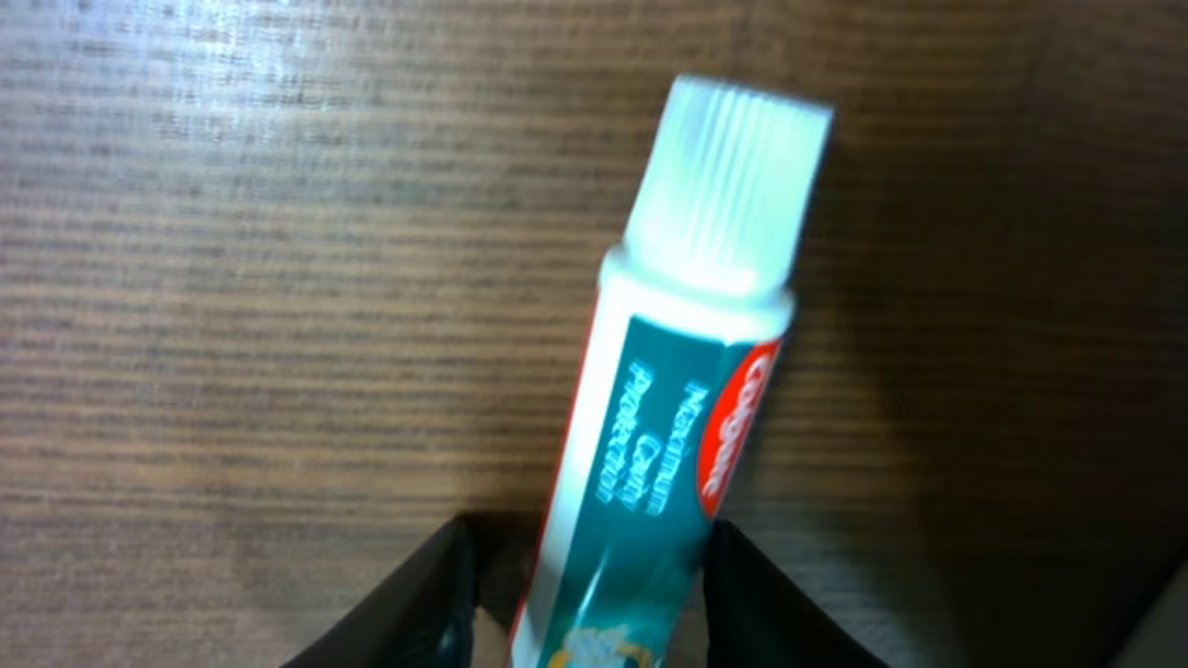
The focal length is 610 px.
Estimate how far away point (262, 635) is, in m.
0.11
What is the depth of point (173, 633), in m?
0.11
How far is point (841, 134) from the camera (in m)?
0.08
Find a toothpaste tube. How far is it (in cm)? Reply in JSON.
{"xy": [695, 297], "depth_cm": 5.9}
